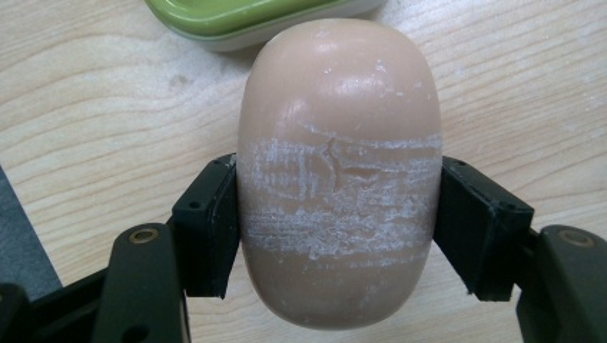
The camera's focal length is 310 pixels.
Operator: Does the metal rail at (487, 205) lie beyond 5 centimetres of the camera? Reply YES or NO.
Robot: Not in frame
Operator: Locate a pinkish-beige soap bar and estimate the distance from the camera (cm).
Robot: (337, 179), 7.6 centimetres
